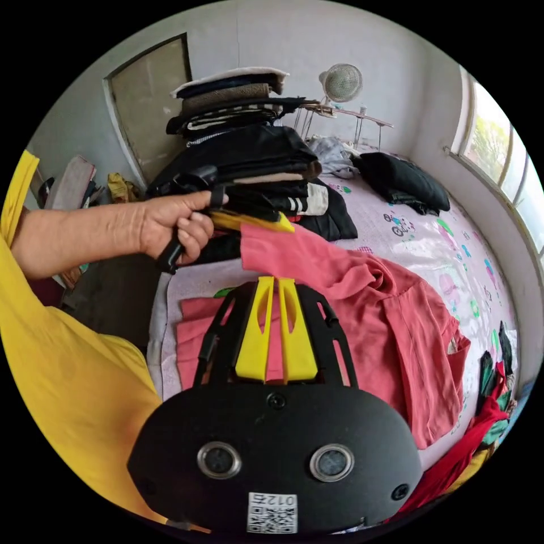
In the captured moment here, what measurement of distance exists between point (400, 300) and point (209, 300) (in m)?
0.46

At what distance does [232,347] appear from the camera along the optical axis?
0.07 m

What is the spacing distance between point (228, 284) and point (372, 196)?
773mm

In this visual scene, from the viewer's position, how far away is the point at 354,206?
0.57 meters

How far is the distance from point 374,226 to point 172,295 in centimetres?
70.5

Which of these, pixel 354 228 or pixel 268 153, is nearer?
pixel 268 153

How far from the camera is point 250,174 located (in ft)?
0.99

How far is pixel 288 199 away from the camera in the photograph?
0.39m

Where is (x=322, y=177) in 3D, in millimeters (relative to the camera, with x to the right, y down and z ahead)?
(266, -517, 709)

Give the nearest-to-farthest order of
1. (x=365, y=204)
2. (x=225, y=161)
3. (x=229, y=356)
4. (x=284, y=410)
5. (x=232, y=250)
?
(x=284, y=410), (x=229, y=356), (x=225, y=161), (x=232, y=250), (x=365, y=204)

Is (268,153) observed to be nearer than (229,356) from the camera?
No

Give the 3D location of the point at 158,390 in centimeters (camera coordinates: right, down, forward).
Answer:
(-25.4, 25.6, 25.1)

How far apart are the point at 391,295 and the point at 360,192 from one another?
57.7cm

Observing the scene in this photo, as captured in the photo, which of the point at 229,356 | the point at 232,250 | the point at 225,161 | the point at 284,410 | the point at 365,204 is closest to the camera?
the point at 284,410

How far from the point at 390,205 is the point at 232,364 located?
89.2 centimetres

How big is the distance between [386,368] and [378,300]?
6.20 inches

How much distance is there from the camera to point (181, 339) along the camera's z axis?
304 mm

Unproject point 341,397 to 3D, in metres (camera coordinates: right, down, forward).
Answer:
(0.025, 0.042, 0.043)

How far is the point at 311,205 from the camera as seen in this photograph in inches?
16.42

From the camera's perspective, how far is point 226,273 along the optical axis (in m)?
0.40

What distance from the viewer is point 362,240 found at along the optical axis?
46.8cm

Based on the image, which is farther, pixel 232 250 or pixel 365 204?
pixel 365 204

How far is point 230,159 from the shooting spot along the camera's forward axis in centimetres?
30.5
